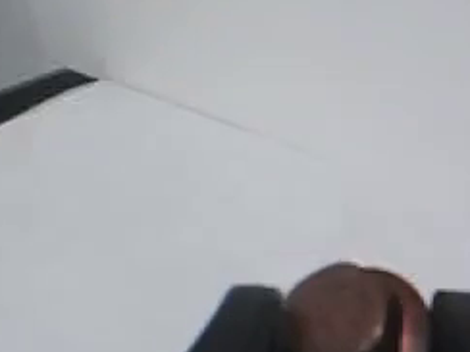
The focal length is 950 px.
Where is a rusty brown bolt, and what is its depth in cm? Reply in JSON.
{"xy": [355, 322], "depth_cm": 10.9}
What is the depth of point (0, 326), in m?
0.524
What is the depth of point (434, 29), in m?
0.693
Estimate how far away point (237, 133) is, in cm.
79.4
